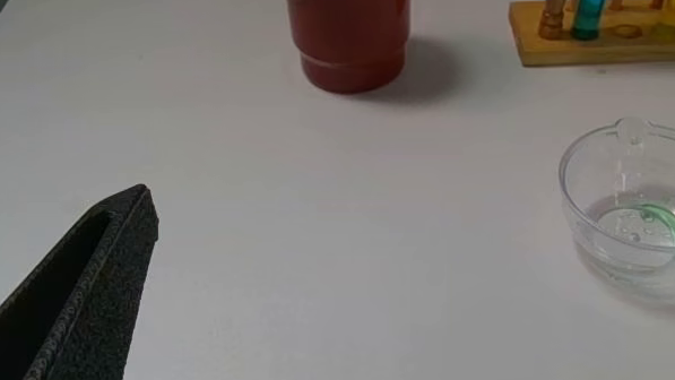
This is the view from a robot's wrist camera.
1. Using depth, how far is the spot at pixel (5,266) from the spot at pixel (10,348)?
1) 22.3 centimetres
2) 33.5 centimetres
2) 33.5 centimetres
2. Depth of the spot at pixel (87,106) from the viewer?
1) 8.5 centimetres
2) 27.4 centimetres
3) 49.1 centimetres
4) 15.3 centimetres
3) 49.1 centimetres
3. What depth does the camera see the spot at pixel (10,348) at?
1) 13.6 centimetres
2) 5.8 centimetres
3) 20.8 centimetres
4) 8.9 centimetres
4) 8.9 centimetres
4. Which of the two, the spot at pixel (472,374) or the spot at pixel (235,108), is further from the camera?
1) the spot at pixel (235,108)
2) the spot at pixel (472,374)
1) the spot at pixel (235,108)
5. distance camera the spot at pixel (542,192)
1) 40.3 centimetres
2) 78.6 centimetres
1) 40.3 centimetres
